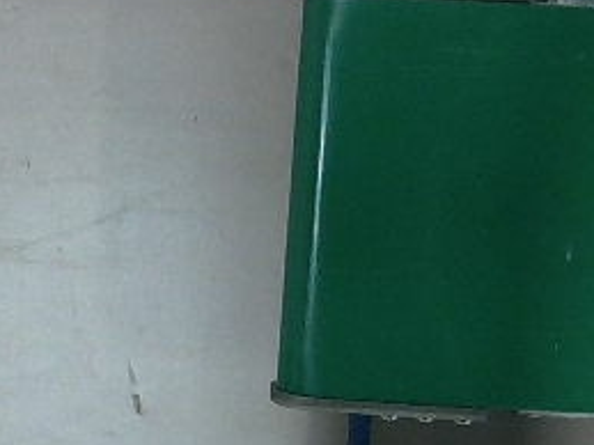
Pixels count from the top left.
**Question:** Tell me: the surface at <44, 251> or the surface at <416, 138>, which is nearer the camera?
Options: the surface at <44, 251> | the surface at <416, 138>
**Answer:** the surface at <416, 138>

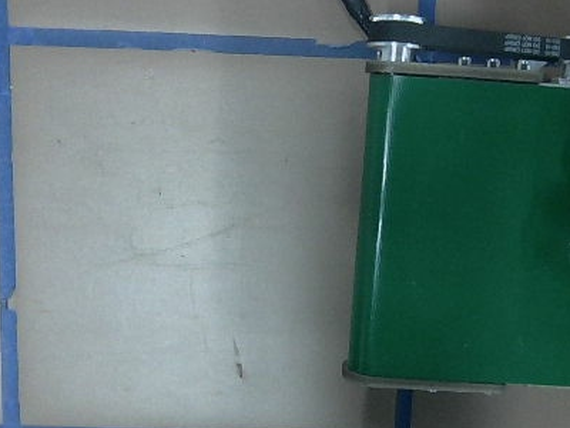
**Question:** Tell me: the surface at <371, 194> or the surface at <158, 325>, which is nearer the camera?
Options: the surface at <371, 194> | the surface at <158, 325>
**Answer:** the surface at <371, 194>

